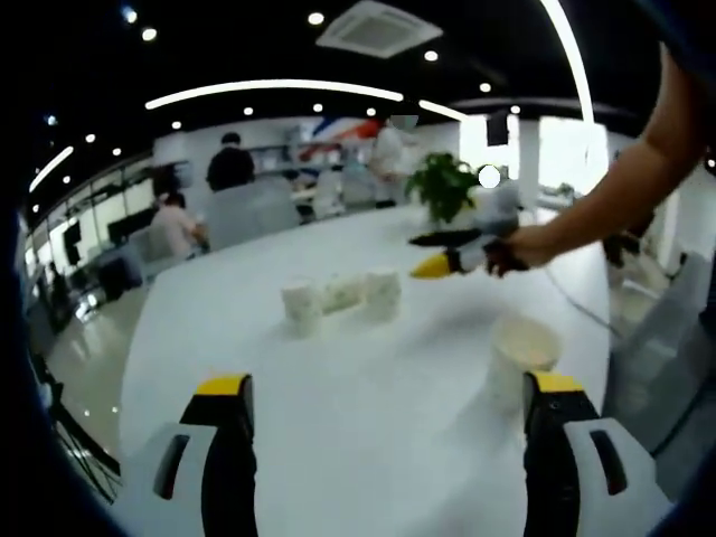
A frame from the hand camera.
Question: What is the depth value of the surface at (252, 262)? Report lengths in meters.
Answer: 0.689 meters

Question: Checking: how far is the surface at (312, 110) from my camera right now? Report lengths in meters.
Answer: 4.423 meters

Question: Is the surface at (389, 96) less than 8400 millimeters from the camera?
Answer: Yes

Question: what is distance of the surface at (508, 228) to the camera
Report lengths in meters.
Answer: 0.303 meters

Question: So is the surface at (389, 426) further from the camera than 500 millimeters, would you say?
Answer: No

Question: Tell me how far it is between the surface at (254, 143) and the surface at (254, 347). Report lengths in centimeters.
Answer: 516.7 centimeters

